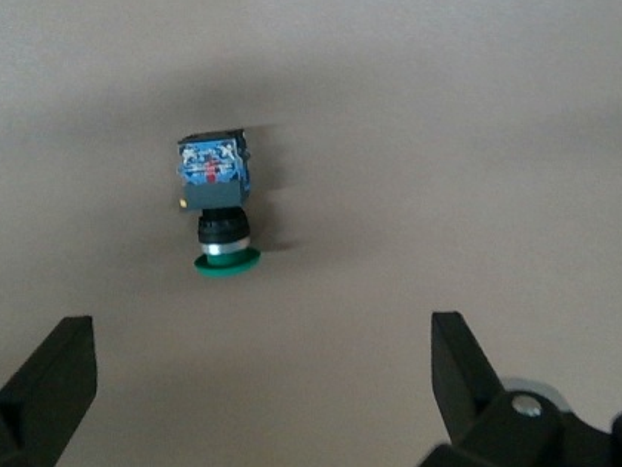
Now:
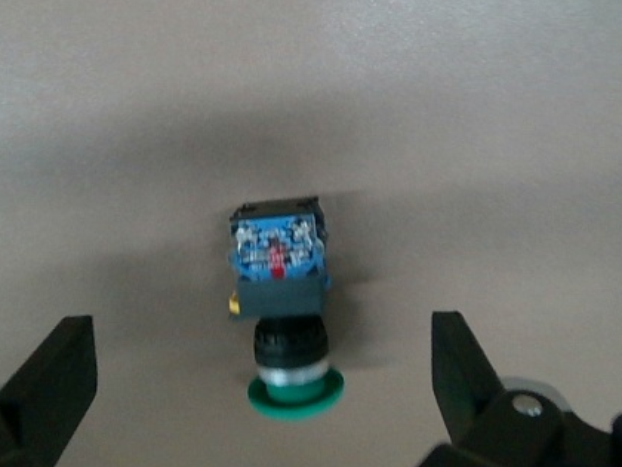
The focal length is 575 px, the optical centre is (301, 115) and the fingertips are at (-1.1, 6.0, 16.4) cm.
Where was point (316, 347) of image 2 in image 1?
[239, 229]
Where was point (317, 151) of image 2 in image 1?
[244, 97]
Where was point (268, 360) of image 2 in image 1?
[206, 238]
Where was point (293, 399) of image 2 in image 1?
[224, 263]
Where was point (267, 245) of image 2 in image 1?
[203, 160]
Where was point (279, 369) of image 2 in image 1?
[214, 244]
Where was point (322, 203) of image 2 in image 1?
[246, 133]
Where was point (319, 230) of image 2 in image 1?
[241, 151]
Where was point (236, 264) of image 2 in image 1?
[183, 173]
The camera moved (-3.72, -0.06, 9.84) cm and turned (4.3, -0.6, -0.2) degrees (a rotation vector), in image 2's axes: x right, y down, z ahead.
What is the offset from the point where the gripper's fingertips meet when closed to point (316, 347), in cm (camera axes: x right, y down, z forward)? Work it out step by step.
Same point in image 1: (239, 229)
Lens distortion: small
Without the rotation = (239, 229) rotated by (-4.3, 0.6, 0.2) degrees = (244, 274)
Parallax in y = 274 - 347 = -73 px
Pixels from centre = 274 - 115 = 159 px
Depth = (focal length * move down - pixels from centre * move ahead) / parallax = (575 * (-0.06) - 159 * 9.84) / (-73) = (-34.5 - 1564.56) / (-73) = -1599.06 / (-73) = 21.9 cm
Right of the camera = (x - centre x) * depth / focal length = (316 - 301) * 21.9 / 575 = 0.6 cm
Down from the camera = (y - centre y) * depth / focal length = (347 - 115) * 21.9 / 575 = 8.8 cm
From the fingertips = (right, down, depth) - fingertips = (0.6, 8.8, 21.9) - (-1.1, 6.0, 16.4) = (1.7, 2.8, 5.5) cm
Would closing now pinch that exact spot? no
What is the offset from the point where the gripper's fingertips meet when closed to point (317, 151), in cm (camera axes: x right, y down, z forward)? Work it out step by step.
Same point in image 1: (244, 97)
Lens distortion: small
Without the rotation = (244, 97) rotated by (-4.3, 0.6, 0.2) degrees = (250, 140)
Parallax in x = 250 - 317 = -67 px
Pixels from centre = 250 - 301 = -51 px
Depth = (focal length * move right - pixels from centre * move ahead) / parallax = (575 * (-3.72) - (-51) * 9.84) / (-67) = (-2139 - (-501.84)) / (-67) = -1637.16 / (-67) = 24.4 cm
Right of the camera = (x - centre x) * depth / focal length = (317 - 301) * 24.4 / 575 = 0.7 cm
Down from the camera = (y - centre y) * depth / focal length = (151 - 115) * 24.4 / 575 = 1.5 cm
From the fingertips = (right, down, depth) - fingertips = (0.7, 1.5, 24.4) - (-1.1, 6.0, 16.4) = (1.8, -4.5, 8.0) cm
Would closing now pinch that exact spot? no
